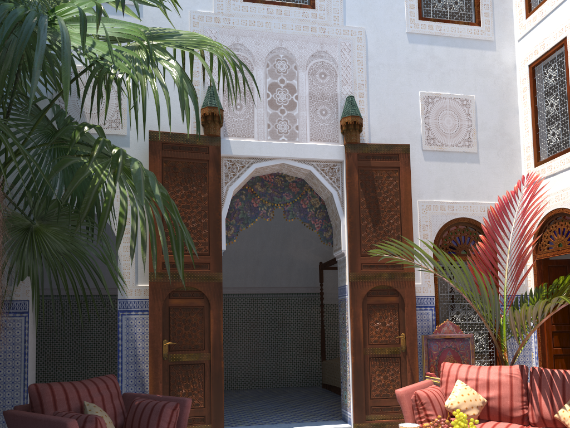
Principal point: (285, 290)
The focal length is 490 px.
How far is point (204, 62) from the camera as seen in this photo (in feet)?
8.93

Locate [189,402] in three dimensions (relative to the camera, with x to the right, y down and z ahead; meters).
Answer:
(-0.56, 0.65, 2.87)

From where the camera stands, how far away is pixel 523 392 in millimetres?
3049

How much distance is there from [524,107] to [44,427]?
473cm

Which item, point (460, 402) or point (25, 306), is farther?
point (25, 306)

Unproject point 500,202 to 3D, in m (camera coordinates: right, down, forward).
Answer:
(1.65, -0.68, 3.74)

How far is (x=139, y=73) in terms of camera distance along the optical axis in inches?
102

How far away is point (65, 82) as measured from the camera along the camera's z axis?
184 cm

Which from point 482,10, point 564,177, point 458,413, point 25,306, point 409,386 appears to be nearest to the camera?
point 458,413

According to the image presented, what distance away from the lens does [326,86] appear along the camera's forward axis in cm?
432

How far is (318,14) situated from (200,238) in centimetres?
230

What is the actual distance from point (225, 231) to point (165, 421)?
1.83m

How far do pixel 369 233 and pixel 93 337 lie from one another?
4.08m

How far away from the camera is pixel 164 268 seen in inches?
151

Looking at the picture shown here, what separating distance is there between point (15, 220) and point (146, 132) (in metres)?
1.25

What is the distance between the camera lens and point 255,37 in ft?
13.9

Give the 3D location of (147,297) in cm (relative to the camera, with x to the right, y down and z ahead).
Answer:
(-110, 5, 390)

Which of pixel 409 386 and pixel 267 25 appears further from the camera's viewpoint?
pixel 267 25

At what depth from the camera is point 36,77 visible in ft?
5.93

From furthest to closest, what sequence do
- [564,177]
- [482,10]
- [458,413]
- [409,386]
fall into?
[482,10]
[564,177]
[409,386]
[458,413]

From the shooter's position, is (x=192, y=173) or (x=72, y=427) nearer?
(x=72, y=427)

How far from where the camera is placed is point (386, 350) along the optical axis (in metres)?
4.15

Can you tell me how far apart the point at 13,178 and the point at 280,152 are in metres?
2.12
